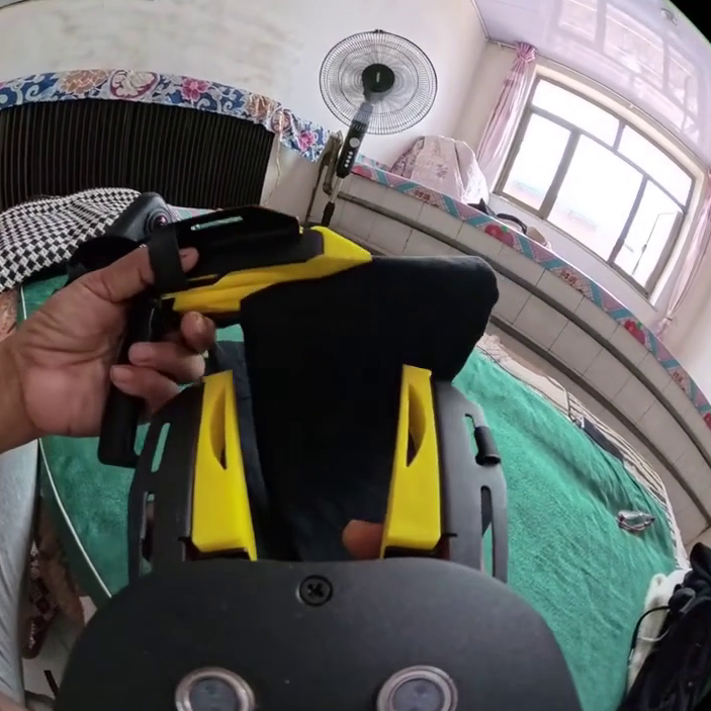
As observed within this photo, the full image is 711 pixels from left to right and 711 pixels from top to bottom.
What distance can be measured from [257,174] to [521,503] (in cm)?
145.5

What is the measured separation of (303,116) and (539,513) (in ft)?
5.600

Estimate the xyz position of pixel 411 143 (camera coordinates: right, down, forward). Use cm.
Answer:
(54.5, -191.3, 217.6)

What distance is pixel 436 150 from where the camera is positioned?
6.882 ft

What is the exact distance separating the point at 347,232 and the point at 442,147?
1457mm

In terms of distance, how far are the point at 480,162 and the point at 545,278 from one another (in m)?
2.355

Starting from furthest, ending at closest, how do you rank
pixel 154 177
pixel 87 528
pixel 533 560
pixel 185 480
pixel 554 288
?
pixel 554 288, pixel 154 177, pixel 533 560, pixel 87 528, pixel 185 480

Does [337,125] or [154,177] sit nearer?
[154,177]

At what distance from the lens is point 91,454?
18.4cm

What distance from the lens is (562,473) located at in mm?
426

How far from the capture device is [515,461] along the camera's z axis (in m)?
0.399

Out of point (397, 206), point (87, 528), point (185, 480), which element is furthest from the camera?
point (397, 206)

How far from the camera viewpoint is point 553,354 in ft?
4.114

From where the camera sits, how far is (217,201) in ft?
3.411

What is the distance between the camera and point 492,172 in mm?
2690

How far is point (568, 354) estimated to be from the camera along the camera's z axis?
121.4cm

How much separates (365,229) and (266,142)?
715 mm

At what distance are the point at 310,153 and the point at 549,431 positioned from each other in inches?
62.96

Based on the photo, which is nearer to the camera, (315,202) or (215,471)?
(215,471)

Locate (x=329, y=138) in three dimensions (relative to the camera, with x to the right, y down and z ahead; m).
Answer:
(-0.114, -1.207, 1.327)

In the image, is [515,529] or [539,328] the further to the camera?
[539,328]

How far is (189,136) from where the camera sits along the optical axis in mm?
763

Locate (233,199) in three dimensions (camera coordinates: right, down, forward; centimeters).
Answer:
(-52.5, -70.3, 109.3)
